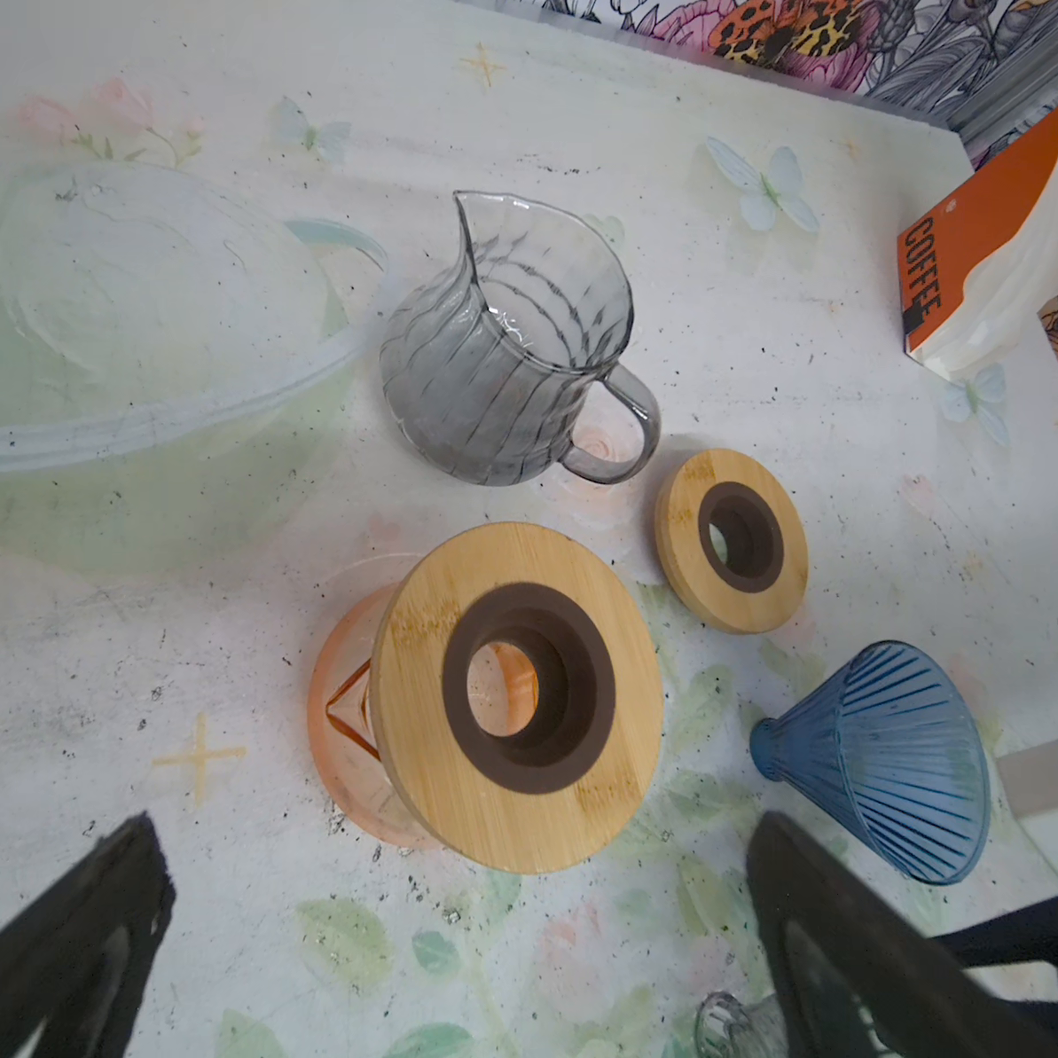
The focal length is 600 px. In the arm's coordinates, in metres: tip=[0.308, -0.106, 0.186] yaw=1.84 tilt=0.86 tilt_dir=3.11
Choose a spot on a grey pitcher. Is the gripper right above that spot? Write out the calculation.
Grey pitcher: pixel (489, 356)
Spot straight below the gripper: (313, 788)
Gap right in the picture ≈ 0.048 m
Gap up in the picture ≈ 0.156 m
Picture right, in the arm's axes = (cos(yaw), sin(yaw)) = (cos(1.84), sin(1.84)) = (-0.266, 0.964)
Picture up, in the arm's axes = (-sin(yaw), cos(yaw)) = (-0.964, -0.266)
Move = gap right × picture right + gap up × picture up = 0.048 × (-0.266, 0.964) + 0.156 × (-0.964, -0.266) = (-0.163, 0.005) m
New position = tip + move = (0.308, -0.106) + (-0.163, 0.005) = (0.145, -0.101) m
Distance to move = √((-0.163)² + 0.005²) = 0.163 m
Lined up (within 0.02 m)? 0.163 ≥ 0.02, so no
